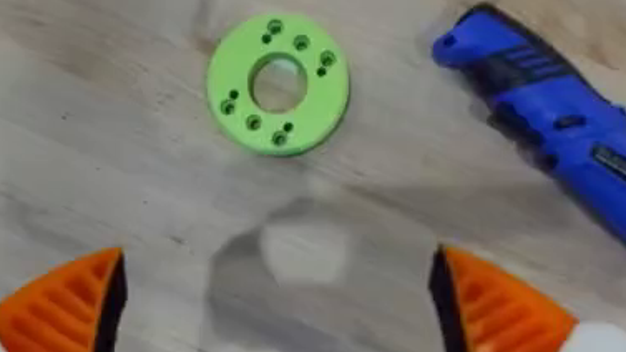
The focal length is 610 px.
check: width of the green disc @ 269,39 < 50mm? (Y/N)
N.
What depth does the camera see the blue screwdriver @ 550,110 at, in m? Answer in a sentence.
The distance from the camera to the blue screwdriver @ 550,110 is 0.347m.
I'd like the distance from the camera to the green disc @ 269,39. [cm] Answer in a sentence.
The distance between the lens and the green disc @ 269,39 is 38.2cm.
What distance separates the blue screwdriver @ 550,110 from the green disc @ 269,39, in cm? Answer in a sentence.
In the real scene, the blue screwdriver @ 550,110 and the green disc @ 269,39 are separated by 17.2cm, point to point.
